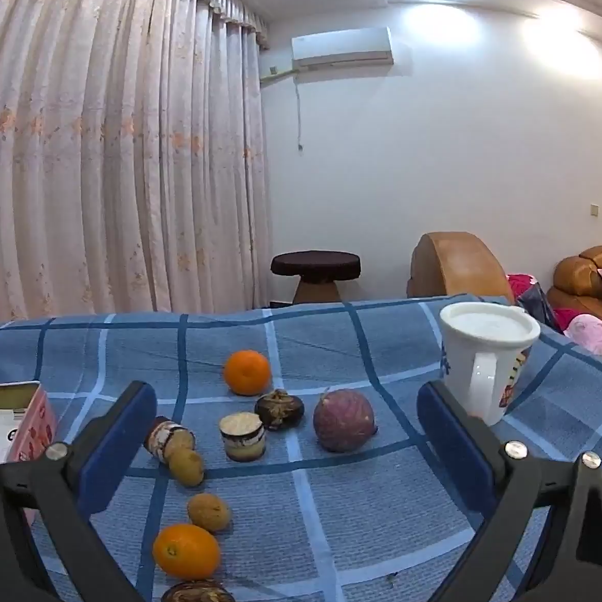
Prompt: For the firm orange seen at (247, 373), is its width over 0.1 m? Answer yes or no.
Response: no

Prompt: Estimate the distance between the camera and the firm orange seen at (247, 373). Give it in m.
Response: 0.307 m

